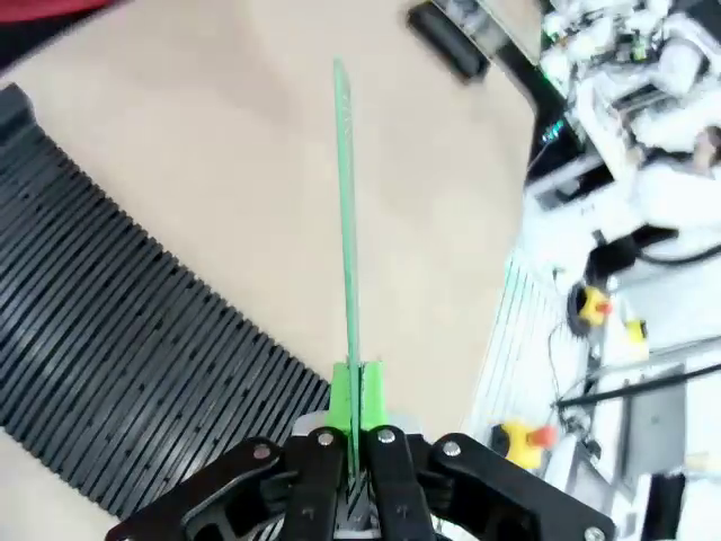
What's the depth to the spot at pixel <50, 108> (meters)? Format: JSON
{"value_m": 0.258}
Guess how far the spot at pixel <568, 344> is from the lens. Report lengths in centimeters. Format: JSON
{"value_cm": 91.8}
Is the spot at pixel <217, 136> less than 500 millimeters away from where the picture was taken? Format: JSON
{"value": true}
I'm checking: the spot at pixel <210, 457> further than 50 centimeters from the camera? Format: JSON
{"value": false}
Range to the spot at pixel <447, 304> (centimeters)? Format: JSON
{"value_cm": 47.0}
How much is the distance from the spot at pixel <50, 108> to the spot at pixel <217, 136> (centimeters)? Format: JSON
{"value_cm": 16.6}
